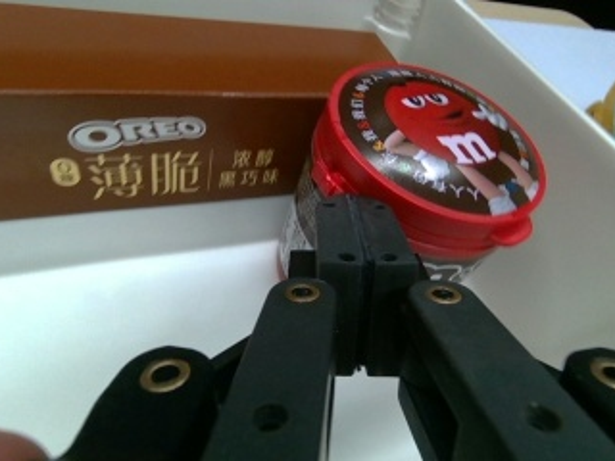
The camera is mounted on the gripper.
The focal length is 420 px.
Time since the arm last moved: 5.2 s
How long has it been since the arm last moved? 5.2 s
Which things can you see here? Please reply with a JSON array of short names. ["brown Oreo box", "M&M's tub with a red lid", "white bin", "black gripper"]
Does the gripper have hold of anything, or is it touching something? Its jaws are closed with nothing visibly held between them, and the tips are at or very near a round tub.
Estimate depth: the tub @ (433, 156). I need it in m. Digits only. 0.104
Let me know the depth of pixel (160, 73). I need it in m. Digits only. 0.134
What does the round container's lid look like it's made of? Plastic
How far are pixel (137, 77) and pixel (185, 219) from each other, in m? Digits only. 0.057
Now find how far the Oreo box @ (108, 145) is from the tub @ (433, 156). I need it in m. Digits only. 0.101
